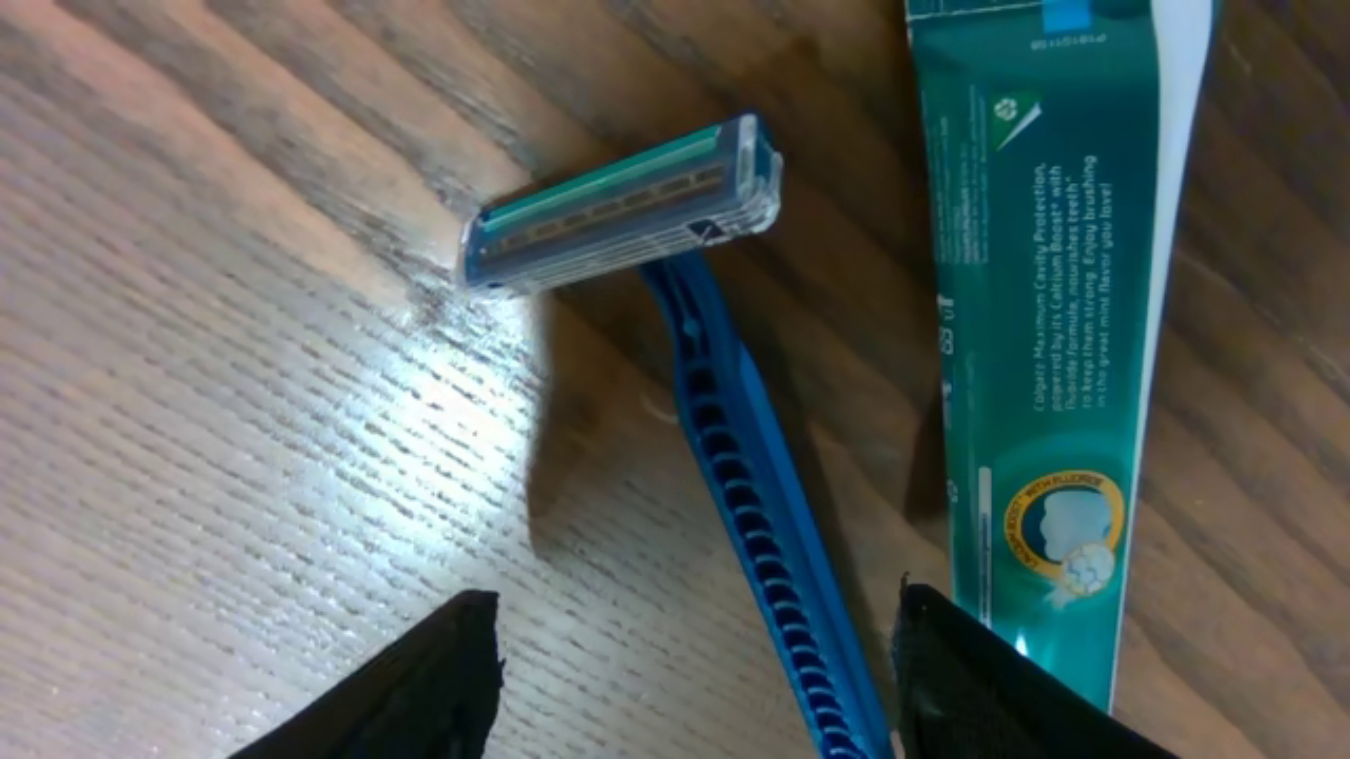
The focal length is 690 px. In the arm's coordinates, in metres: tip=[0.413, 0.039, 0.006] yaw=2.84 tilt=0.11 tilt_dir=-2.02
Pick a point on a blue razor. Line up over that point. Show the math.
Blue razor: at (726, 431)
Going straight down, the gripper lands at: (674, 557)
Gap right in the image ~ 0.007 m
Gap up in the image ~ 0.026 m
Image right, in the arm's axes = (cos(yaw), sin(yaw)) = (cos(2.84), sin(2.84)) = (-0.955, 0.297)
Image up, in the arm's axes = (-sin(yaw), cos(yaw)) = (-0.297, -0.955)
Move = gap right * image right + gap up * image up = 0.007 * (-0.955, 0.297) + 0.026 * (-0.297, -0.955) = (-0.014, -0.023) m
Goal = tip + move = (0.413, 0.039) + (-0.014, -0.023) = (0.399, 0.016) m
Length of the move = sqrt((-0.014)**2 + (-0.023)**2) = 0.027 m
Lined up before the move (within 0.02 m)? 0.027 >= 0.02, so no
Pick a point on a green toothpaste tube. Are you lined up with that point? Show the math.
Green toothpaste tube: at (1047, 317)
Going straight down, the gripper lands at: (674, 557)
Gap right in the image ~ 0.045 m
Gap up in the image ~ 0.044 m
Image right, in the arm's axes = (cos(yaw), sin(yaw)) = (cos(2.84), sin(2.84)) = (-0.955, 0.297)
Image up, in the arm's axes = (-sin(yaw), cos(yaw)) = (-0.297, -0.955)
Move = gap right * image right + gap up * image up = 0.045 * (-0.955, 0.297) + 0.044 * (-0.297, -0.955) = (-0.056, -0.029) m
Goal = tip + move = (0.413, 0.039) + (-0.056, -0.029) = (0.357, 0.010) m
Length of the move = sqrt((-0.056)**2 + (-0.029)**2) = 0.063 m
Lined up (within 0.02 m)? 0.063 >= 0.02, so no
